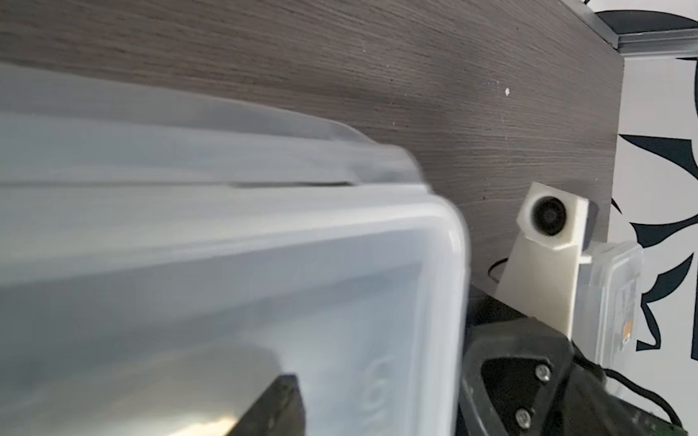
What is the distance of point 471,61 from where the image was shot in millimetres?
307

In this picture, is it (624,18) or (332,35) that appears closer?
(332,35)

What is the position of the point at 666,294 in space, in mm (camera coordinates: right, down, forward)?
(521, 120, 629)

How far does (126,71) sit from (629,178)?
29.01 inches

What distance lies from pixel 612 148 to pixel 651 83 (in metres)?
0.139

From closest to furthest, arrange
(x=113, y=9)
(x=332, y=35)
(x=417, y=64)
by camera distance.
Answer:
1. (x=113, y=9)
2. (x=332, y=35)
3. (x=417, y=64)

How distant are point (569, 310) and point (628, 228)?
0.575 m

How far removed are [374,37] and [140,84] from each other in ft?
0.419

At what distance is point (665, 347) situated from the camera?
638 millimetres

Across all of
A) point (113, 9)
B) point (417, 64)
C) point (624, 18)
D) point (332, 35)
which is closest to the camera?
point (113, 9)

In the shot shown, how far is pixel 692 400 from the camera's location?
619 millimetres

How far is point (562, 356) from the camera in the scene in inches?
7.19

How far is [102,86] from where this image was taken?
0.532 ft

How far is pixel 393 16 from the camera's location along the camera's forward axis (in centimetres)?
24.7

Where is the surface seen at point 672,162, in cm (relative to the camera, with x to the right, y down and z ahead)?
(52.5, -8.2, 59.8)

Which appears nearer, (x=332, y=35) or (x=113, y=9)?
(x=113, y=9)

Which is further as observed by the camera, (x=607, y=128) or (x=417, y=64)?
(x=607, y=128)

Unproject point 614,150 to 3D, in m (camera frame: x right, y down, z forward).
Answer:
(0.424, -0.098, 0.602)

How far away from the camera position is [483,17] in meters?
0.310

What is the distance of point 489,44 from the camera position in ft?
1.057

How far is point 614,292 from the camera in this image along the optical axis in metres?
0.407

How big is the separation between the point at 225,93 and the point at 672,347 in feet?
2.519

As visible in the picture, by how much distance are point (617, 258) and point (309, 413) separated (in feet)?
1.152
